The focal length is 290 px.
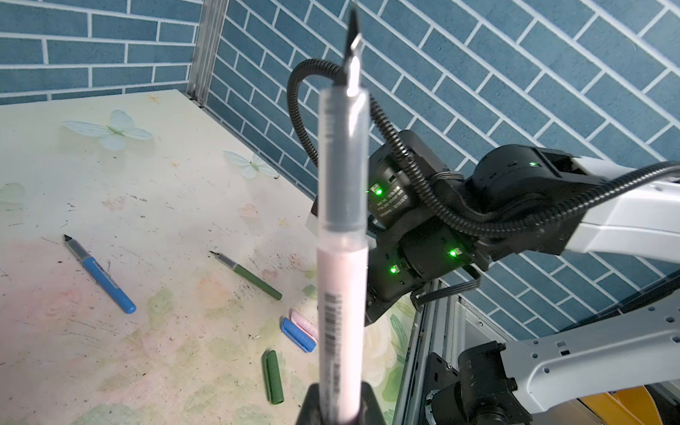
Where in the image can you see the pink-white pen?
[342, 260]

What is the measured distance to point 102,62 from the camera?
1.678 feet

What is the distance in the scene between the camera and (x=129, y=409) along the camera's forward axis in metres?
0.266

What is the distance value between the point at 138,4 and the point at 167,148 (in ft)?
0.750

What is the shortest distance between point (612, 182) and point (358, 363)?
0.219 metres

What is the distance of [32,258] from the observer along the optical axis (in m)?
0.312

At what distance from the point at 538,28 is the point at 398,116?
243mm

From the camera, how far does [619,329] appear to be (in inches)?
11.37

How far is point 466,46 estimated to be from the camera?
50.4cm

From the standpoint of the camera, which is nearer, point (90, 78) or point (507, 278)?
point (90, 78)

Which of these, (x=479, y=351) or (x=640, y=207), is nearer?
(x=640, y=207)

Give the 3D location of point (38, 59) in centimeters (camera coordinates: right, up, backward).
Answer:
(-44.5, 21.2, -43.3)

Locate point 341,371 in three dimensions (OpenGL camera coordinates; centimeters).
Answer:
(0.0, -3.7, -7.0)

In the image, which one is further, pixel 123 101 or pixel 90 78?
pixel 123 101

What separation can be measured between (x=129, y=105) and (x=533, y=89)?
2.379 feet

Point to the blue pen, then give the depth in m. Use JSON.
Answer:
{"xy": [100, 275], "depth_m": 0.325}

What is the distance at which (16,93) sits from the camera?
434mm

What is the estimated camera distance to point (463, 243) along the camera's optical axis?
0.216 m

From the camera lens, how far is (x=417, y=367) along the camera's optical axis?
478 millimetres
